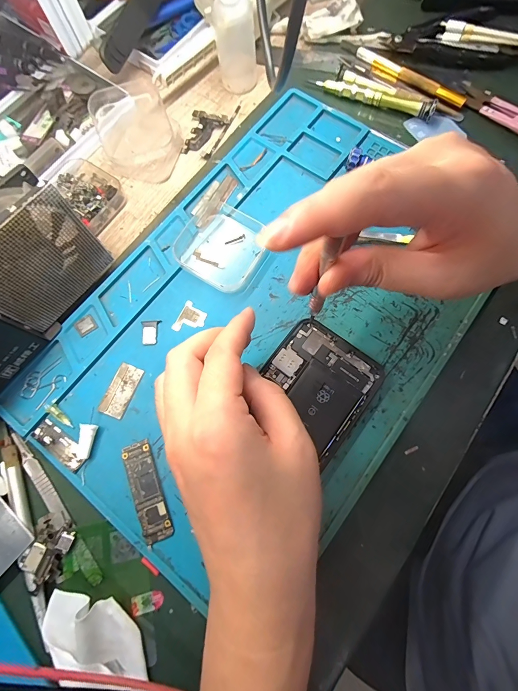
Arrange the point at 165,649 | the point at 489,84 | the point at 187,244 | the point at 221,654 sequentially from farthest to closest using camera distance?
the point at 489,84 → the point at 187,244 → the point at 165,649 → the point at 221,654

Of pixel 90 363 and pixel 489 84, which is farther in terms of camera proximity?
pixel 489 84

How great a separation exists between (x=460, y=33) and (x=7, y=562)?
1.842ft

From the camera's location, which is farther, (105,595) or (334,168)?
(334,168)

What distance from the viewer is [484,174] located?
0.391 feet

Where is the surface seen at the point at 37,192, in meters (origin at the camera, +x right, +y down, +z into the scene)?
(-0.127, -0.088, 0.181)

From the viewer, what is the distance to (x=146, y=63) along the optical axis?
0.314m

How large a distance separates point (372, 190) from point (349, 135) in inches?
8.70

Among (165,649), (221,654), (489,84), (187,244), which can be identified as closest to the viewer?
(221,654)

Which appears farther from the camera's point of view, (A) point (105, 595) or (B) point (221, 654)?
(A) point (105, 595)

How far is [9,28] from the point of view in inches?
12.66

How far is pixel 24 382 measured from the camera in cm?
23.5

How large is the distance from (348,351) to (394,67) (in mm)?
284

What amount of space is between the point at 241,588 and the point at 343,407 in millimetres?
125

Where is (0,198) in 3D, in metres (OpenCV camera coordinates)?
(-0.149, -0.085, 0.182)

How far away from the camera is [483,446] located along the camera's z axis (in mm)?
399

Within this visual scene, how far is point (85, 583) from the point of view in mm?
201

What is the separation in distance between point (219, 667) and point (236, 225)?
26.9cm

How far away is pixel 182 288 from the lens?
254 mm

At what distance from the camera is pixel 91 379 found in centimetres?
23.6

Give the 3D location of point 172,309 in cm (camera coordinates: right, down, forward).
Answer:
(-6.8, -2.9, 25.0)

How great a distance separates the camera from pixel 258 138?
287mm

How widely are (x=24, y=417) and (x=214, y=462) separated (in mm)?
179
